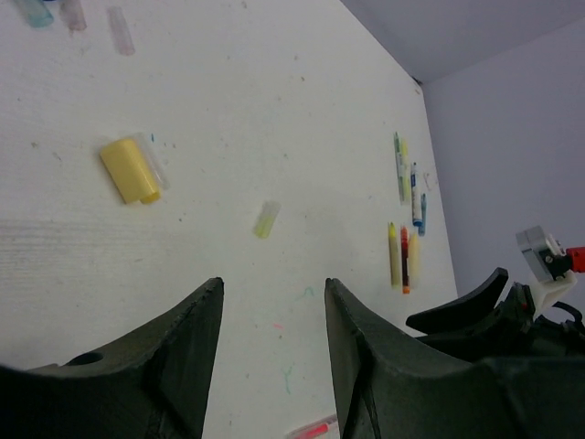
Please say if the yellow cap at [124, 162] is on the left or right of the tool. Left
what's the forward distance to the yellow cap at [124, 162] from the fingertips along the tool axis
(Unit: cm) 10.0 centimetres
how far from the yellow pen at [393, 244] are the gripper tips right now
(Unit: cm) 44.9 centimetres
